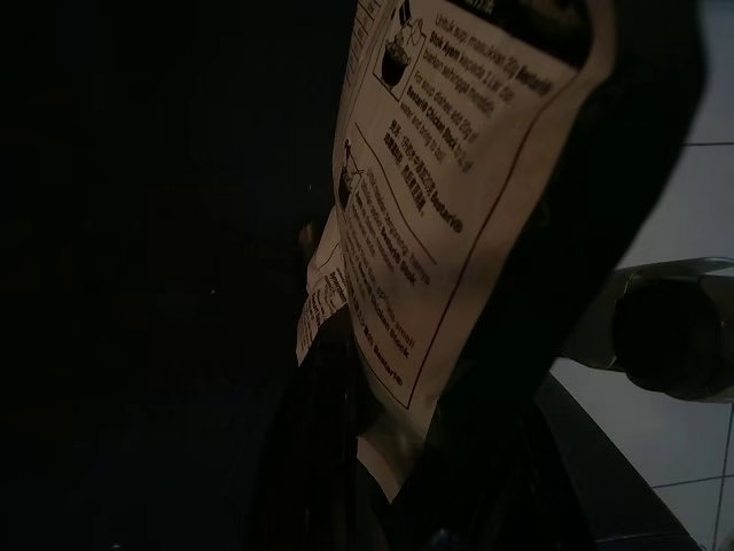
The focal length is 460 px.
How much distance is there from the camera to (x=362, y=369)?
0.076 meters

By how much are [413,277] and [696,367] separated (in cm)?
31.1

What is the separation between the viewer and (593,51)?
49mm

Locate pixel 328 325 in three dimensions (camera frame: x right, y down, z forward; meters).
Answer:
(-0.007, 0.009, 0.085)

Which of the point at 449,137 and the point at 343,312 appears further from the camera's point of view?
the point at 343,312

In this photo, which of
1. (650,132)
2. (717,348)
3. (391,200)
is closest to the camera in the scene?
(650,132)

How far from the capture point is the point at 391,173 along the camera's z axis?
0.069 metres

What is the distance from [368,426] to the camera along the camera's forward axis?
3.05 inches

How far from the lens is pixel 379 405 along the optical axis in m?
0.074

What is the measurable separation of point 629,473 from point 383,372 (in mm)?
42

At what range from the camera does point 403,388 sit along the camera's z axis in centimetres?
6.7

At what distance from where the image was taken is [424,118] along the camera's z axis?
0.064 metres

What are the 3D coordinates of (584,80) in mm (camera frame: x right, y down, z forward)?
(24, -21, 50)

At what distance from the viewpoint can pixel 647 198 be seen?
0.168 ft

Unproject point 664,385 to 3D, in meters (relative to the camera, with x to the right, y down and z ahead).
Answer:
(0.203, 0.074, 0.311)

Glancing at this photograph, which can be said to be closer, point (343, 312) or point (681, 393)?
point (343, 312)

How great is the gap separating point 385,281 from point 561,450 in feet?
0.113

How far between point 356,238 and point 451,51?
0.104ft

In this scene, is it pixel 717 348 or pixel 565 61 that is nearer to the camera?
pixel 565 61

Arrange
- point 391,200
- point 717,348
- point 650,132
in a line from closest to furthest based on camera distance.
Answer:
point 650,132 → point 391,200 → point 717,348

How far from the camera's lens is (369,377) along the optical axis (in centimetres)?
7.5

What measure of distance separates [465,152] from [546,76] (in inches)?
0.50

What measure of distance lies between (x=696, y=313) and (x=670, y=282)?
27mm
